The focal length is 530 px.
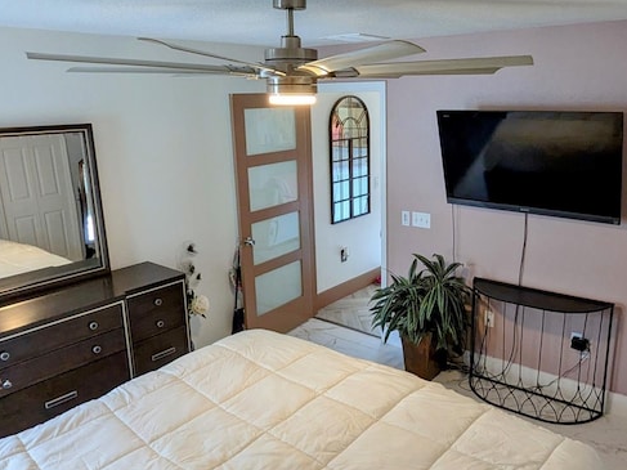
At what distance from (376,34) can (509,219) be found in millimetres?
1496

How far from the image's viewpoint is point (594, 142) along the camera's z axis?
2942mm

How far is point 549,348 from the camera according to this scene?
3583 mm

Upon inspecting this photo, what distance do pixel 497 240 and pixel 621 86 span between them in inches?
46.7

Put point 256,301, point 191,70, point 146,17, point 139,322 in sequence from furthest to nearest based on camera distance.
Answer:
1. point 256,301
2. point 139,322
3. point 146,17
4. point 191,70

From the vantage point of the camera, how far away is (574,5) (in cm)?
231

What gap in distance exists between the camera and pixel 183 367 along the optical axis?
2.54m

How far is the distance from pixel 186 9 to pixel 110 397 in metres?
1.70

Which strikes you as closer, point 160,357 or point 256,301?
point 160,357

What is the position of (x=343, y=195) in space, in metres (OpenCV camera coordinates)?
(0.29, -0.40, 5.27)

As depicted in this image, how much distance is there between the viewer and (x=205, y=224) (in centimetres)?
394

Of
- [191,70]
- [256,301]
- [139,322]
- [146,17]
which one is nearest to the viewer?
[191,70]

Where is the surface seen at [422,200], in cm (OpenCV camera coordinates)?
(81, -26, 391)

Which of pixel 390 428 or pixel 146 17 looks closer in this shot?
pixel 390 428

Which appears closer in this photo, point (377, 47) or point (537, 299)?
point (377, 47)

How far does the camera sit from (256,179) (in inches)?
166

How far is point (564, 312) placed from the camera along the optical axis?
3.21 meters

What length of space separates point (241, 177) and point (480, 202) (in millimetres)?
1764

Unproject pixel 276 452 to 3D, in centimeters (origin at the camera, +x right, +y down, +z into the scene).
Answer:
(-13, 78, 192)

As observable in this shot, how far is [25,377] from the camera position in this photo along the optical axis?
273 centimetres

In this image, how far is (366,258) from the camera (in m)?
5.66

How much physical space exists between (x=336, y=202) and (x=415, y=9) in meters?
2.98

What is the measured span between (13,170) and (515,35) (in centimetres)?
306
